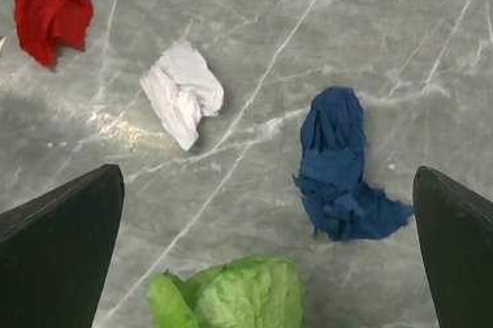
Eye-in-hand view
From the camera's view, does the paper scraps sit left or right of the gripper?
left
Advancing 600 mm: do the gripper fingertips stop short of the paper scraps?
No
